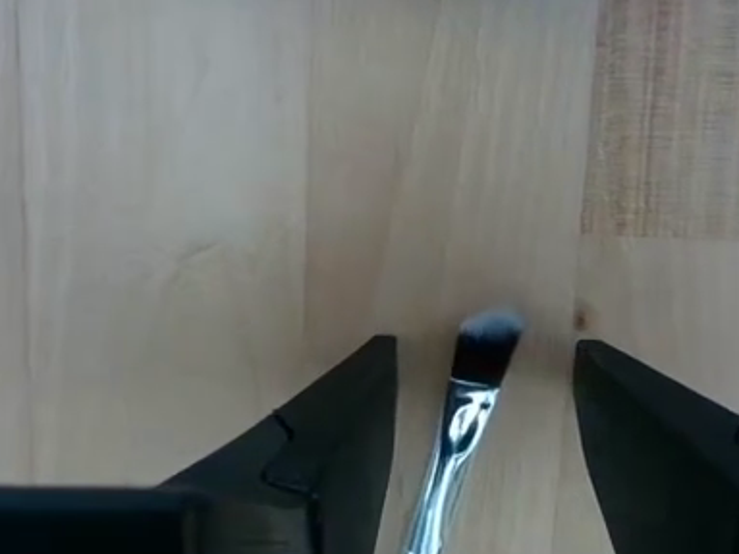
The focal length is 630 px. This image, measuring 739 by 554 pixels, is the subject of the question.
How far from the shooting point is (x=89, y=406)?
0.096 metres

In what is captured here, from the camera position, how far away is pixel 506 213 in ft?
0.285

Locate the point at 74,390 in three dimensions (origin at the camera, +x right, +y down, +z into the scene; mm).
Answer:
(-43, 17, 95)

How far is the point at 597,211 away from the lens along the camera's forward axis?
86 millimetres

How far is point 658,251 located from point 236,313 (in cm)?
6.2

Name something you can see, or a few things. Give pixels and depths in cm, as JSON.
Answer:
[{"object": "paintbrush", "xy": [460, 435], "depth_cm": 9.4}]

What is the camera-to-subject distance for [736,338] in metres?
0.089

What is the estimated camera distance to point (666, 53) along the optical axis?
0.081 metres

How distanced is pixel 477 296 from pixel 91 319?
2.18 inches

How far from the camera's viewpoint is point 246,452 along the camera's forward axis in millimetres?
67

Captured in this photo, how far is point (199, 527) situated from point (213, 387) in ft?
0.192

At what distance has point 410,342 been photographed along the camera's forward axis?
0.092 m

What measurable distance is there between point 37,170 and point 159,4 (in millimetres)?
28

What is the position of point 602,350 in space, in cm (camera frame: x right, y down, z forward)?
(3.5, 1.1, 9.2)

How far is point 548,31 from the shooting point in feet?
0.267
